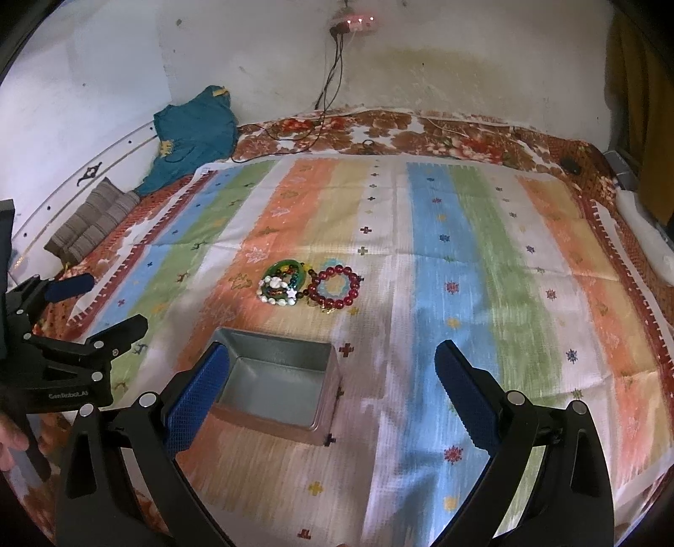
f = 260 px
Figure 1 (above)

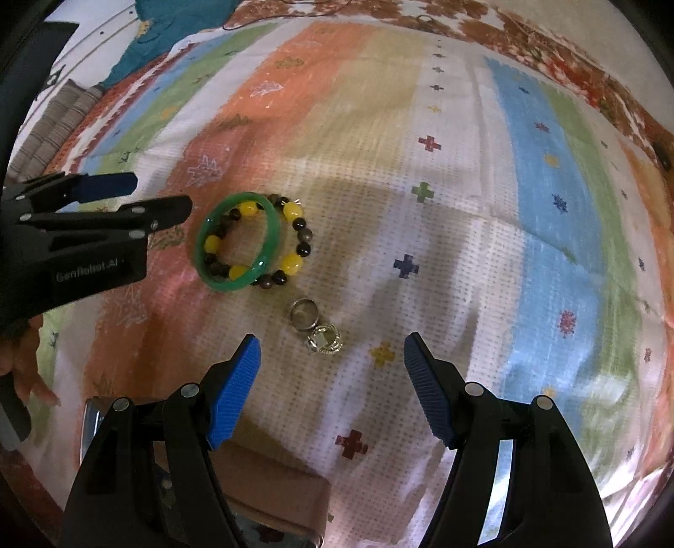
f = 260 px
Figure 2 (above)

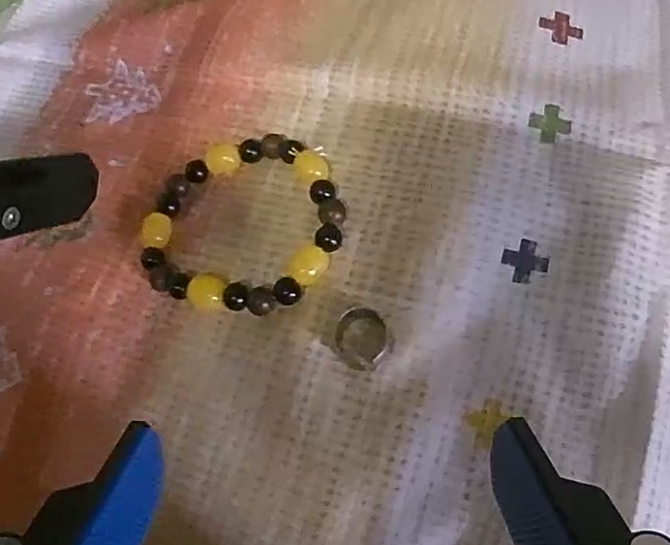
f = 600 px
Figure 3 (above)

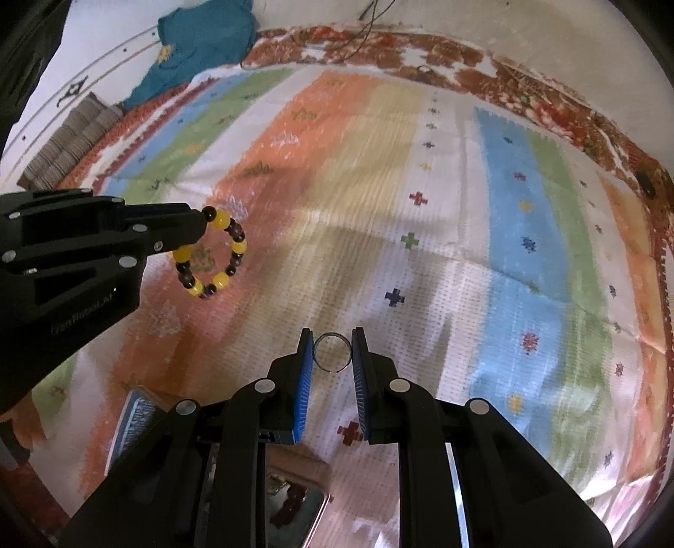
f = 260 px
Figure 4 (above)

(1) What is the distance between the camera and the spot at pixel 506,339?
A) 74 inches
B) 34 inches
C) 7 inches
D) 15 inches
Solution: C) 7 inches
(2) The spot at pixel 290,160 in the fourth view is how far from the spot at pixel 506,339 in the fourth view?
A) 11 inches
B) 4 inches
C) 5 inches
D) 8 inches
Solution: A) 11 inches
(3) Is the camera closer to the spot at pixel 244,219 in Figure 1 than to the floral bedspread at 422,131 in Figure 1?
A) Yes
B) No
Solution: A) Yes
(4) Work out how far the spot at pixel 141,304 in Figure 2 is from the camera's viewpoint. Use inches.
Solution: 6 inches
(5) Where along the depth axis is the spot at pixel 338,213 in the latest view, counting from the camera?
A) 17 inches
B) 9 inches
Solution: B) 9 inches
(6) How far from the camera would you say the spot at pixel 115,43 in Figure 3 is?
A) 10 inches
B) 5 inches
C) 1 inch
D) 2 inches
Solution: A) 10 inches
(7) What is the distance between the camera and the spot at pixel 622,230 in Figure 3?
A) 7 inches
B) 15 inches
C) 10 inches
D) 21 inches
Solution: A) 7 inches
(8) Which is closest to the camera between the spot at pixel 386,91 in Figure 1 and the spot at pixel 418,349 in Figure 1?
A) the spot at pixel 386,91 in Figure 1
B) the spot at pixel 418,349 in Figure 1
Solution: B) the spot at pixel 418,349 in Figure 1
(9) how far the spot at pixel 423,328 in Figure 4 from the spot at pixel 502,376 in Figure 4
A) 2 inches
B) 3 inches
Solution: B) 3 inches
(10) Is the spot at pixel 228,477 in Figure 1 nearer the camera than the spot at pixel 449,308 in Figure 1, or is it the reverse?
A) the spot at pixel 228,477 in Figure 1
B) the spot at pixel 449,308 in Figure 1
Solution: A) the spot at pixel 228,477 in Figure 1
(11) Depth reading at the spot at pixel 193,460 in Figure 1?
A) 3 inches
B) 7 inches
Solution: B) 7 inches
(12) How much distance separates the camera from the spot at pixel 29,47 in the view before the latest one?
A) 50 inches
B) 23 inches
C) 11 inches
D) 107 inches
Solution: C) 11 inches
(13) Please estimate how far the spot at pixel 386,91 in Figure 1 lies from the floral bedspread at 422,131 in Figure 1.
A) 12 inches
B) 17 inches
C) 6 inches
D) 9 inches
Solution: D) 9 inches
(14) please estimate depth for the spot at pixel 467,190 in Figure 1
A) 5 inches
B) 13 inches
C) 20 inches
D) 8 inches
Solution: C) 20 inches
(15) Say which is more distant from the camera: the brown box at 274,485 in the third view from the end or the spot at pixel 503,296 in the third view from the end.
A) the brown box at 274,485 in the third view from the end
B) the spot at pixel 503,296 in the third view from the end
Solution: B) the spot at pixel 503,296 in the third view from the end
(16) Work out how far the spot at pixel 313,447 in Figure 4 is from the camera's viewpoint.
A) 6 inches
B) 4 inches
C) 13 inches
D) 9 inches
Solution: A) 6 inches
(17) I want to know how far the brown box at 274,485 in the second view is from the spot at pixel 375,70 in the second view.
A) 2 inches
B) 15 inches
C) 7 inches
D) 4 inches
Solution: B) 15 inches
